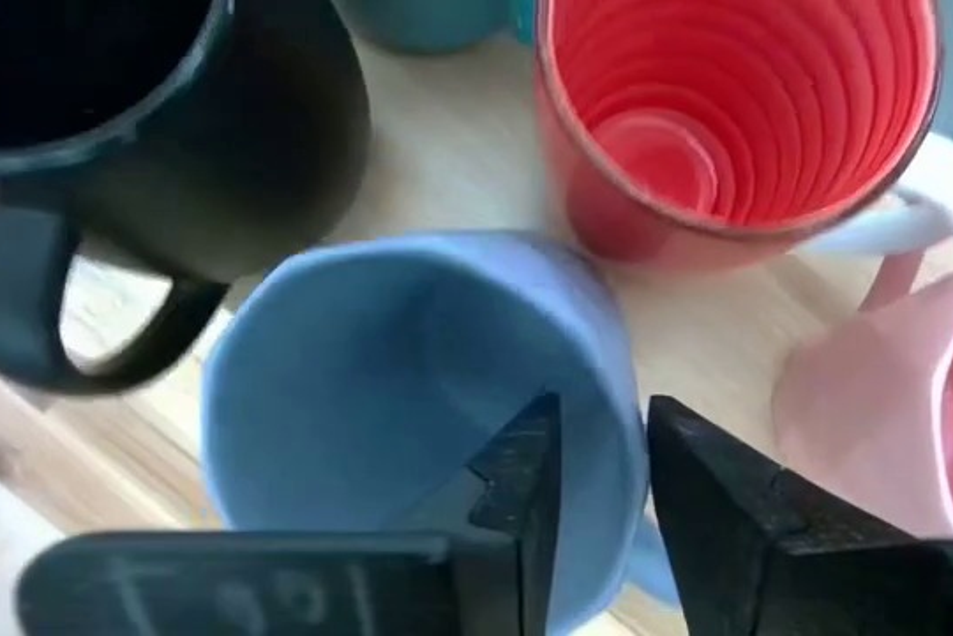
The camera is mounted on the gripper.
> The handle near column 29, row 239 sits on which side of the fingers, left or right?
left
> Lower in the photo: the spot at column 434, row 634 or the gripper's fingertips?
the spot at column 434, row 634
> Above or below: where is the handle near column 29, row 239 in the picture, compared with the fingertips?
above
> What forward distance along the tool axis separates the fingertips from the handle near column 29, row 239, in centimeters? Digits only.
1.8
